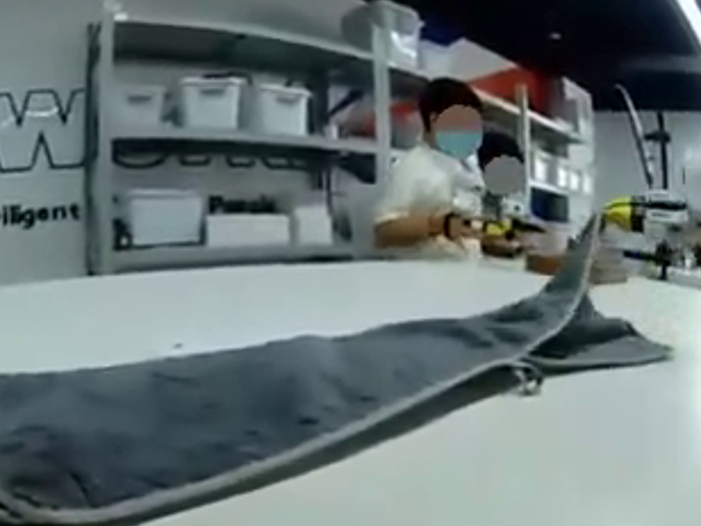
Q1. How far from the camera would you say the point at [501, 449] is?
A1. The camera is 26.1 cm from the point at [501, 449].

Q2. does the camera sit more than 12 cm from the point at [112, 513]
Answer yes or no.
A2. yes

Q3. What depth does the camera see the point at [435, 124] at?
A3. Around 173.6 cm.

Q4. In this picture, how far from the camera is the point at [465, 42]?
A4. Somewhere near 425.6 cm.

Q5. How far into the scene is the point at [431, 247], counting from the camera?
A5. Depth: 163.1 cm.

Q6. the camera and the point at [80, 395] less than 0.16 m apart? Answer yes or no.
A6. no

